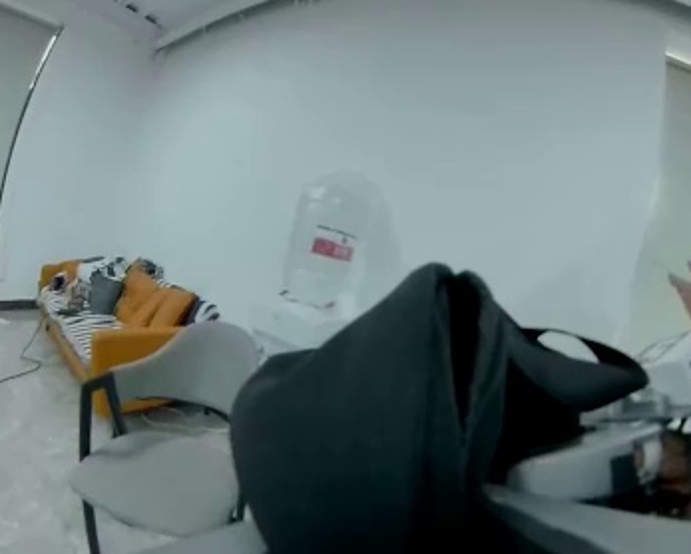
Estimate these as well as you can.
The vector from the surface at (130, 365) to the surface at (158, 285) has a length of 123.3 centimetres.
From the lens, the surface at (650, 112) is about 77.4 centimetres away.
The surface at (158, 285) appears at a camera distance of 190.3 centimetres.
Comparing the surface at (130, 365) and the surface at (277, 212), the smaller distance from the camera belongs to the surface at (130, 365).
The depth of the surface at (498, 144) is 106.1 centimetres.
